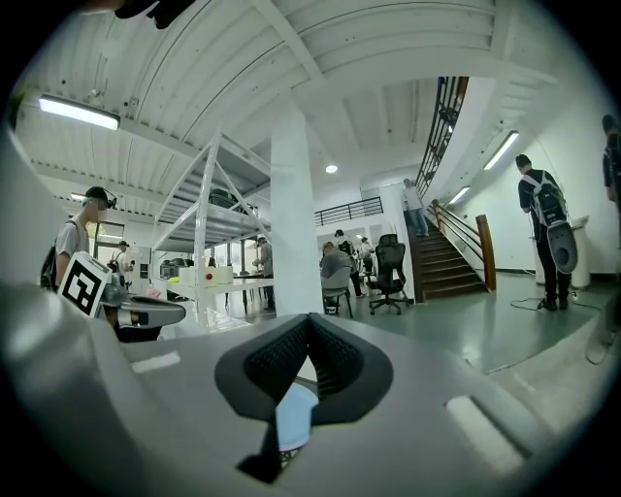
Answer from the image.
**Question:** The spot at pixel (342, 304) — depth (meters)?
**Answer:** 2.58 m

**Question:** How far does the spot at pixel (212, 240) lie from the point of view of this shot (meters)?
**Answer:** 1.38 m

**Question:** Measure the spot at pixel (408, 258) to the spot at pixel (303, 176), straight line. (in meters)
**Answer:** 2.14 m

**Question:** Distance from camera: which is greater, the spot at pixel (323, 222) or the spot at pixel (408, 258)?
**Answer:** the spot at pixel (323, 222)

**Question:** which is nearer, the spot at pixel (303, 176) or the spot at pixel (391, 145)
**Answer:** the spot at pixel (303, 176)

